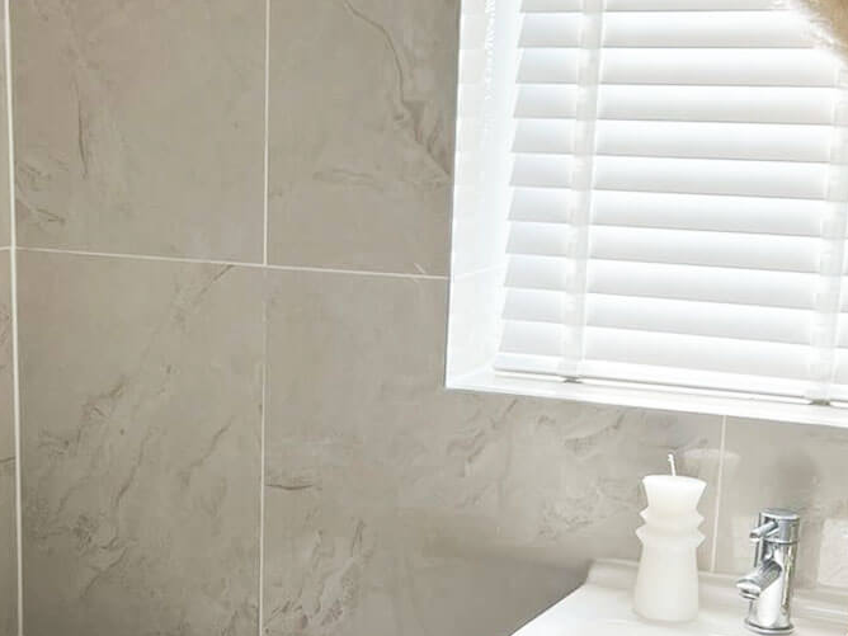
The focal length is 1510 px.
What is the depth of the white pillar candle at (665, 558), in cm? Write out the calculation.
Edges: (674, 474), (665, 623)
Real size ≈ 17.3 cm
Apparent size = √((674 - 665)² + (623 - 474)²) = 149 px
Distance = focal length · real size / apparent size = 1510 · 17.3 / 149 = 175.3 cm
